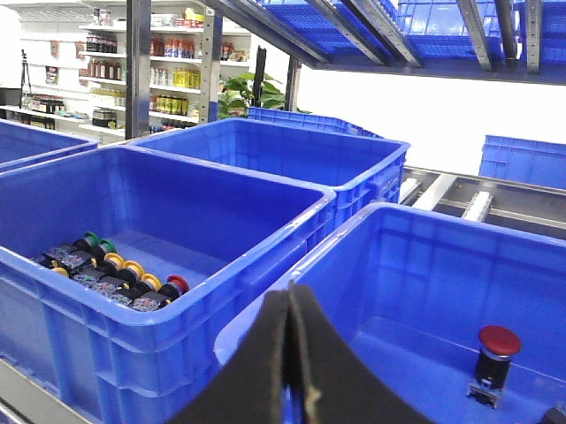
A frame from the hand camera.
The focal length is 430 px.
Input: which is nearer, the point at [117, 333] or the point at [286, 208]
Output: point at [117, 333]
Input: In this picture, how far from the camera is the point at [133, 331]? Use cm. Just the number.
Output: 31.6
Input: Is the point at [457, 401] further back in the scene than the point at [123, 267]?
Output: nope
